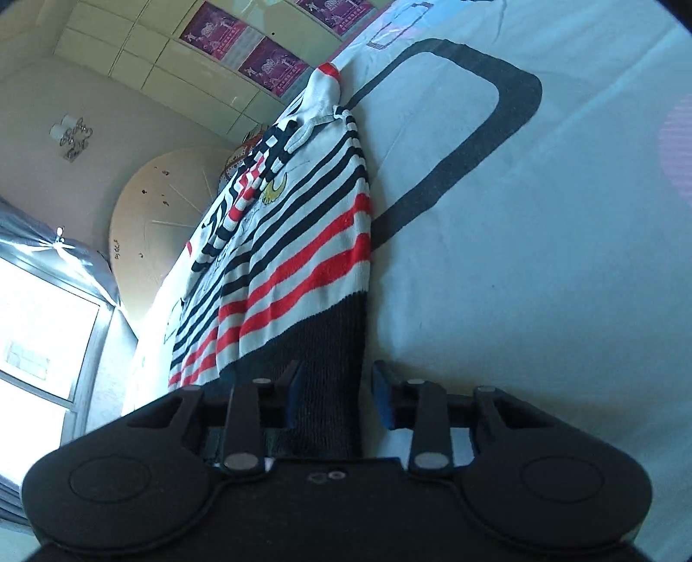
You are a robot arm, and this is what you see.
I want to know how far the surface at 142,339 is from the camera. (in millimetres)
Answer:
about 879mm
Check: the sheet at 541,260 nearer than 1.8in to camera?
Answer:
nope
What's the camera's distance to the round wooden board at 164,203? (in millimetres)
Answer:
about 1674mm
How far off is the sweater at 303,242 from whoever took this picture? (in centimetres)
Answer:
about 25.8cm
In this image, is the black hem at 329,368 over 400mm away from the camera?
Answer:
nope
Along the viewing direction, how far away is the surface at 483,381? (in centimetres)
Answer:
about 11.1cm
